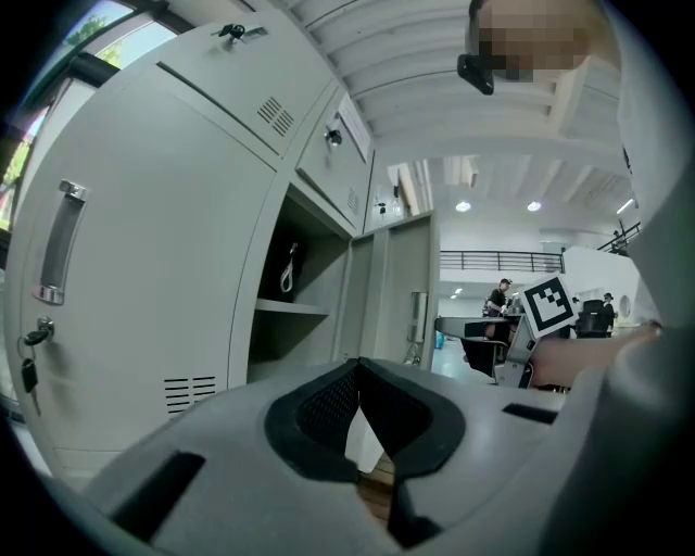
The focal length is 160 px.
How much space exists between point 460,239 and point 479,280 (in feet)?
5.15

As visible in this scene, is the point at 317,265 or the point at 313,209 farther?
the point at 317,265

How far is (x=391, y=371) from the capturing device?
0.287 ft

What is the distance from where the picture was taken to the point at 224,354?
0.572ft

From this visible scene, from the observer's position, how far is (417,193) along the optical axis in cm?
450.3

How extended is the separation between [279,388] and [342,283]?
15.30 inches

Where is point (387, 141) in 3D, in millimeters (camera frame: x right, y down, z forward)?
(365, -1371, 1349)

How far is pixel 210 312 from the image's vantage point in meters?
0.16

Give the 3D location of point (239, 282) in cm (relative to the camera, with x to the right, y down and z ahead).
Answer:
(-15.0, 0.6, 19.8)

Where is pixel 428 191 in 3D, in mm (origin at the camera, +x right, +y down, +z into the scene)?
(2318, -2589, 4313)

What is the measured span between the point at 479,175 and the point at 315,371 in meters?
4.93

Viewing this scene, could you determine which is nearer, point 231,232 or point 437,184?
point 231,232

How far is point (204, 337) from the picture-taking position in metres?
0.15

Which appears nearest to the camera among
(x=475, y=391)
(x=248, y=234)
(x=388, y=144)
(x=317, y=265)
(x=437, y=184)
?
(x=475, y=391)

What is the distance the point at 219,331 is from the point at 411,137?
191.7 centimetres

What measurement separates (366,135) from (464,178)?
16.052 feet

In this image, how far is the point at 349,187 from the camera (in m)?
0.42

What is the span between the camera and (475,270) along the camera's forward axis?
4.92m

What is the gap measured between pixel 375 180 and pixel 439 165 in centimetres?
447.6

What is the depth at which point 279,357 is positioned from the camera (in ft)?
1.73

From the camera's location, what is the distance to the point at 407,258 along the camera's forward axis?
12.09 inches

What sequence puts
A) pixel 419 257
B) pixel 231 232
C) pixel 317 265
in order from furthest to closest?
pixel 317 265 → pixel 419 257 → pixel 231 232

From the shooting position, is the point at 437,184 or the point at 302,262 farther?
the point at 437,184
